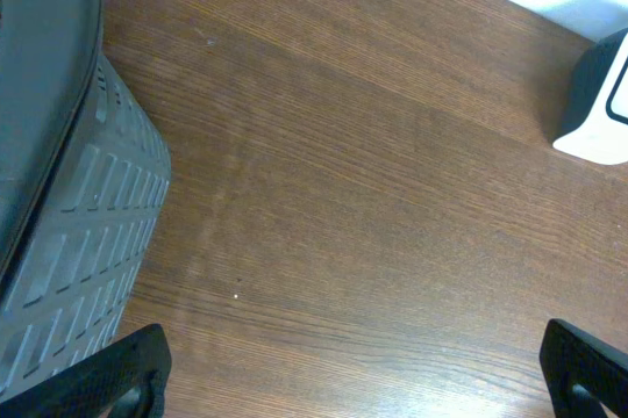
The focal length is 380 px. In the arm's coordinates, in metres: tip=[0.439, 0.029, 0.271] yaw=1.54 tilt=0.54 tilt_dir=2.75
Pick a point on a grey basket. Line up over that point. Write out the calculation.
Grey basket: at (71, 266)
Where the gripper would land: (297, 256)
Gap right in the picture ≈ -0.108 m
Gap up in the picture ≈ 0.011 m (measured parallel to the ground, though from here the point appears below the landing spot)
Picture right, in the arm's axes = (cos(yaw), sin(yaw)) = (cos(1.54), sin(1.54)) = (0.031, 1.000)
Picture up, in the arm's axes = (-sin(yaw), cos(yaw)) = (-1.000, 0.031)
Move = gap right × picture right + gap up × picture up = -0.108 × (0.031, 1.000) + 0.011 × (-1.000, 0.031) = (-0.014, -0.108) m
Target = tip + move = (0.439, 0.029) + (-0.014, -0.108) = (0.425, -0.079) m
Length of the move = √((-0.014)² + (-0.108)²) = 0.109 m
Lined up to begin with (within 0.02 m)? 0.109 ≥ 0.02, so no
